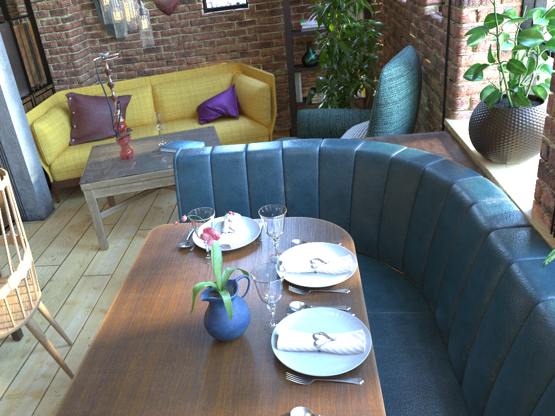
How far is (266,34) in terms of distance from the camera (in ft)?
14.9

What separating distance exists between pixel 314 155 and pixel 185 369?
126 cm

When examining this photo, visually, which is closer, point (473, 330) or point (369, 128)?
point (473, 330)

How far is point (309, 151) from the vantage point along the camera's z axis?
234 centimetres

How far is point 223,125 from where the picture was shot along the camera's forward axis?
165 inches

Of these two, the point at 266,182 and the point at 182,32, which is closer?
the point at 266,182

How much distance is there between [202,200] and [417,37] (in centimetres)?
170

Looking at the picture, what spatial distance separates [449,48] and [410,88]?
250 millimetres

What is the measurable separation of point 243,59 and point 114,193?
2119mm

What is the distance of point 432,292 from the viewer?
6.44ft

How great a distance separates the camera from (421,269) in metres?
2.06

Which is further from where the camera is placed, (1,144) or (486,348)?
(1,144)

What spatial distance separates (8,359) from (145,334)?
4.43ft

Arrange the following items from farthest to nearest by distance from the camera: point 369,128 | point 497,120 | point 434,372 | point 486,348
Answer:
point 369,128 → point 497,120 → point 434,372 → point 486,348

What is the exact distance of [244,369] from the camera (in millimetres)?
1357

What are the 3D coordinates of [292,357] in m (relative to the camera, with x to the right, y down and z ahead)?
(0.04, 0.40, 1.38)

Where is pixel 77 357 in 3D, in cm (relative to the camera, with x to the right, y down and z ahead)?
(-97, 73, 239)

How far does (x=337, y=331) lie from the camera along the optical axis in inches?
57.3

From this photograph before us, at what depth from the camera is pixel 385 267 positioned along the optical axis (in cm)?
225

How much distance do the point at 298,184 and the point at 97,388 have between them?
1.33m

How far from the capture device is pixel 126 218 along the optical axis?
3.69 m

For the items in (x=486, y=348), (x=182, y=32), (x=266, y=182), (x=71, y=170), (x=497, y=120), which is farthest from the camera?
(x=182, y=32)

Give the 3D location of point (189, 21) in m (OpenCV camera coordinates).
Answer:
(-0.80, -1.70, 4.52)
